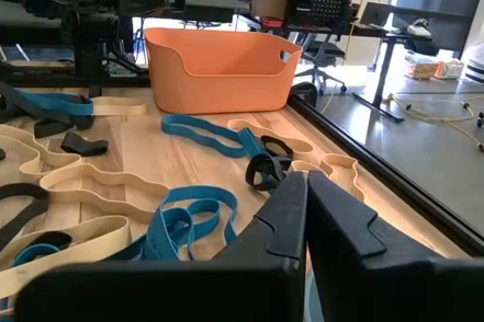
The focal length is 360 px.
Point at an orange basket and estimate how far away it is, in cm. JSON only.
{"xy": [214, 80], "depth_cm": 59.1}
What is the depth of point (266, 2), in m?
2.352
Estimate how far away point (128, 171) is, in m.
0.428
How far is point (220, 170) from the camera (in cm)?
45.8
